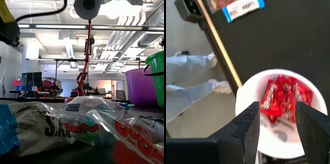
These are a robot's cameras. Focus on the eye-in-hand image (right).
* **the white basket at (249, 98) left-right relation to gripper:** left
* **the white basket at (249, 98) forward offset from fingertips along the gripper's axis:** 159 millimeters
